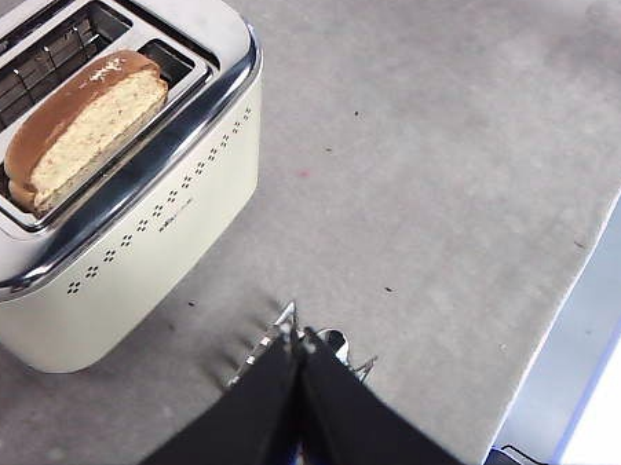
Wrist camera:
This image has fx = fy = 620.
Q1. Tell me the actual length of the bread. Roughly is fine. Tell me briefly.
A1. It comes to about 10 cm.

